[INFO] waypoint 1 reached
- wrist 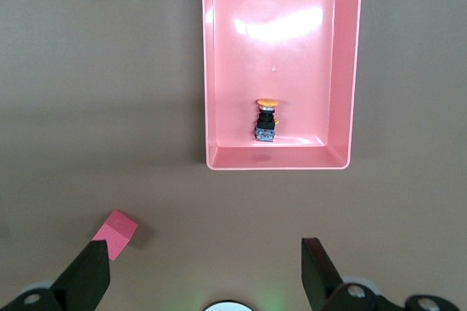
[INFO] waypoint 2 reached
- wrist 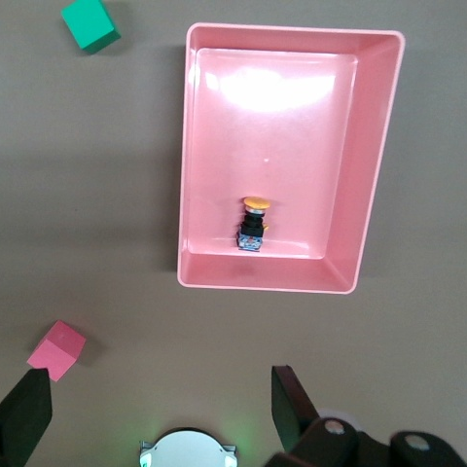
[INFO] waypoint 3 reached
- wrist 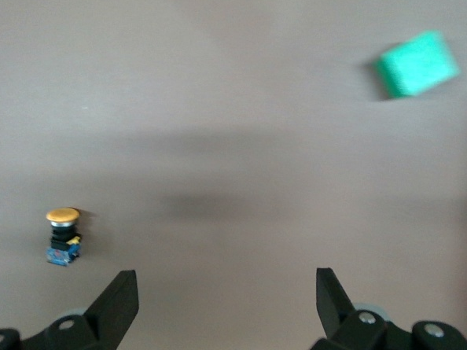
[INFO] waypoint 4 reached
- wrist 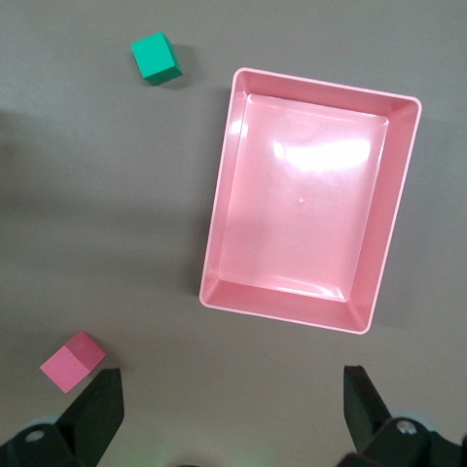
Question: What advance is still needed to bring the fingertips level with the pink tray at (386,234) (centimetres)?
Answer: 35 centimeters or so.

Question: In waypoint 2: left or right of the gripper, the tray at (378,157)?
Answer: I'd say right.

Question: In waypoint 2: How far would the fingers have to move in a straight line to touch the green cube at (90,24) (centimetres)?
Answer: It's 45 centimeters.

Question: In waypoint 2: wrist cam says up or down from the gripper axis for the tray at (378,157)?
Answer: Shift up.

